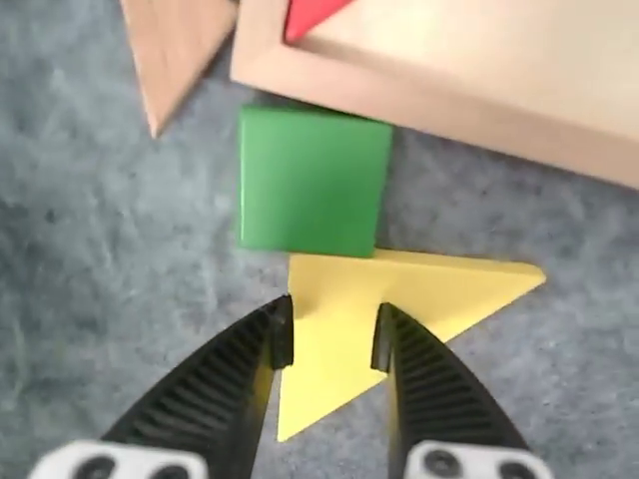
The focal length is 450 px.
[request] In the real world, how wide is the green square?
[a] 1.3 inches
[b] 0.9 inches
[reply] a
